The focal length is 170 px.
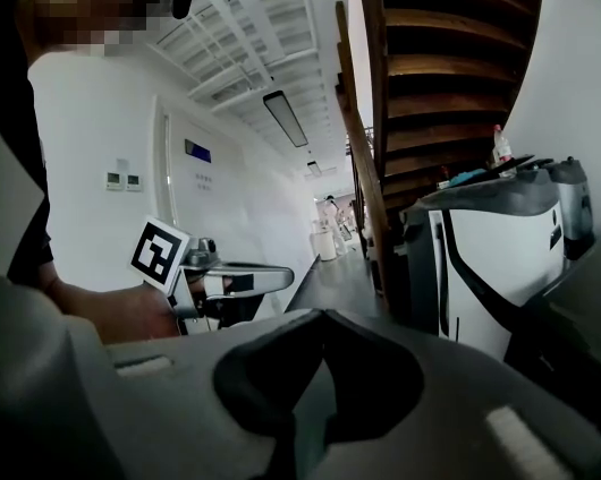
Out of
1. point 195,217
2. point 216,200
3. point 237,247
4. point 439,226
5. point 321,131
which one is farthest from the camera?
point 321,131

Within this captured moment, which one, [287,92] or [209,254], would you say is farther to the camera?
[287,92]

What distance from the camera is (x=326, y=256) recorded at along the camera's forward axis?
4.35 m

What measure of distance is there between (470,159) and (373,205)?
3.726ft

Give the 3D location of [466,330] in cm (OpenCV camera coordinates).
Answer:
(61.8, 36.8, 44.0)

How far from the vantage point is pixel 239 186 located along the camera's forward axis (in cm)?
168.0

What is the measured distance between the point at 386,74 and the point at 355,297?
2.23m

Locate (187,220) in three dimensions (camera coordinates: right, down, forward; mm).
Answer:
(-734, -117, 1023)

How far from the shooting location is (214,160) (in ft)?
4.38

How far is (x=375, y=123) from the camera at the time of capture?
3.250ft

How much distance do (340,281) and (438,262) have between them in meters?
2.25

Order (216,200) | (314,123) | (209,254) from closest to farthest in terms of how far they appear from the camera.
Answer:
(209,254), (216,200), (314,123)

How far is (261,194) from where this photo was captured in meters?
2.12

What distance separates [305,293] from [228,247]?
162.1cm

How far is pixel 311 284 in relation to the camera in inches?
116.32

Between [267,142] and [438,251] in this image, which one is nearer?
[438,251]

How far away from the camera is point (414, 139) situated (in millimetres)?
1025

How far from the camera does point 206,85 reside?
1.00m

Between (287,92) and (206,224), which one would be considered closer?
(206,224)

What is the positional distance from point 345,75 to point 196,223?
64.11 inches

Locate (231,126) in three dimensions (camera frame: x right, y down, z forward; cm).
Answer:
(-81.4, -126.9, 166.6)

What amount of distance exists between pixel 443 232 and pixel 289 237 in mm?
2443

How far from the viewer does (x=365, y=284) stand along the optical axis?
7.669ft
